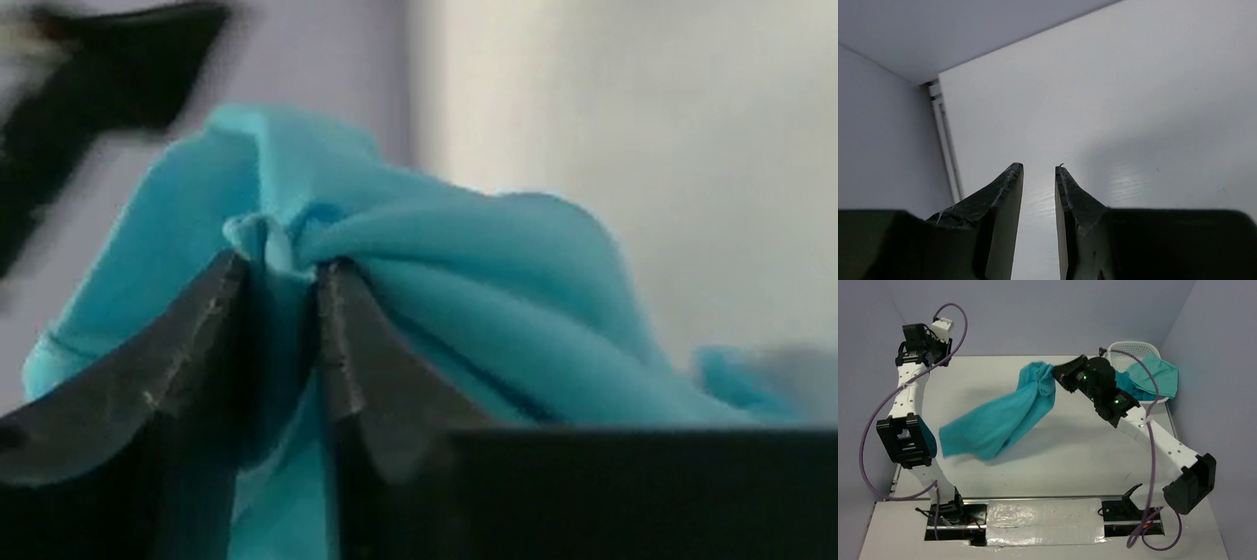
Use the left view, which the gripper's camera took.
Straight-line range from the fingertips to the cloth located at (486, 285): 0.03 meters.
